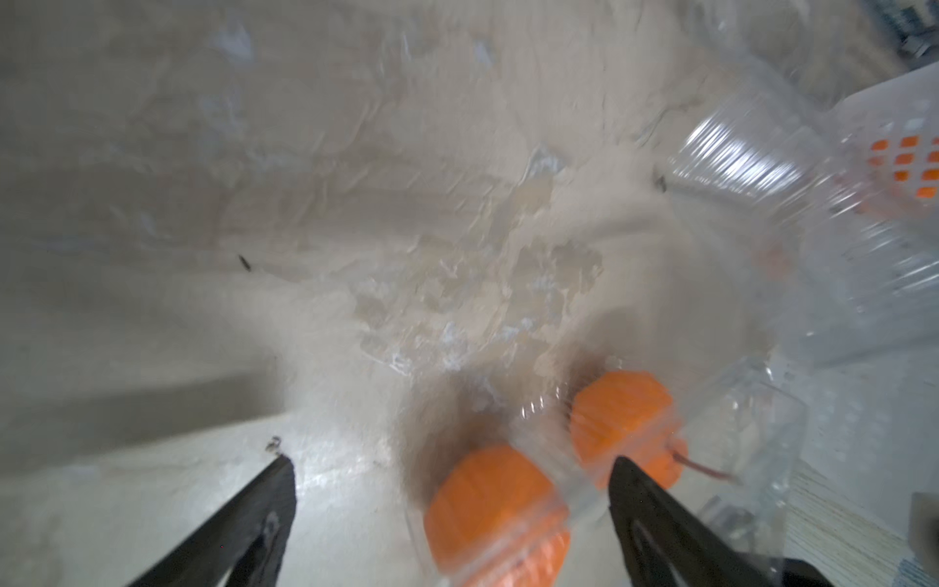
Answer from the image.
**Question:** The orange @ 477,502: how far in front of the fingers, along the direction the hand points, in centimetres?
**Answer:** 1.7 centimetres

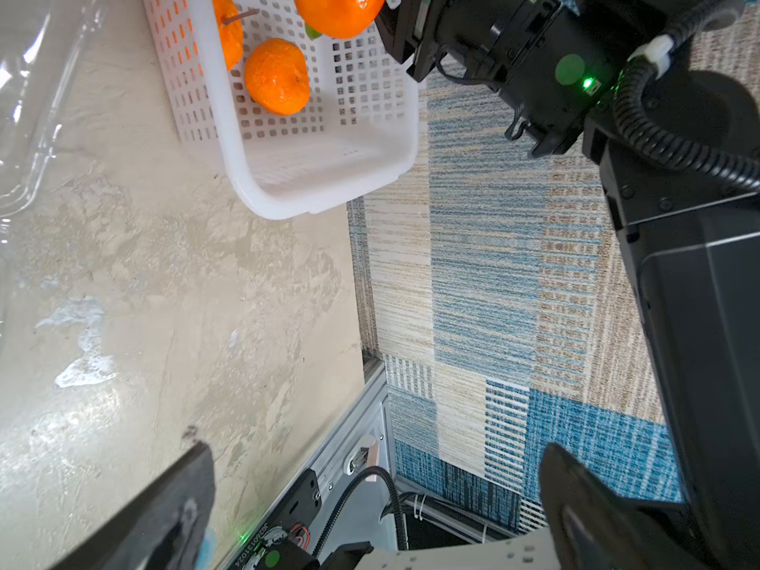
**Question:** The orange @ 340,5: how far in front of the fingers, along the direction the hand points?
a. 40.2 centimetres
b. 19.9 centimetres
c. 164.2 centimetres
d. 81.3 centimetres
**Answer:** b. 19.9 centimetres

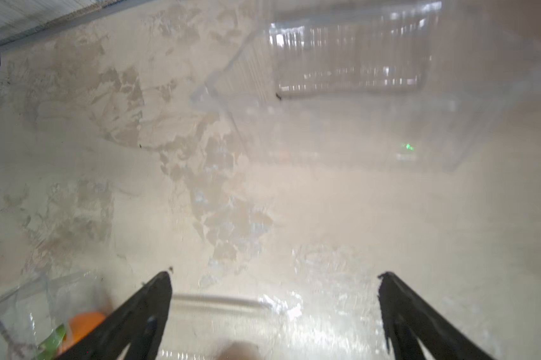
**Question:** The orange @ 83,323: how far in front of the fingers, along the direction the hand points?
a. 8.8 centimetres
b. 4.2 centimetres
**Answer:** a. 8.8 centimetres

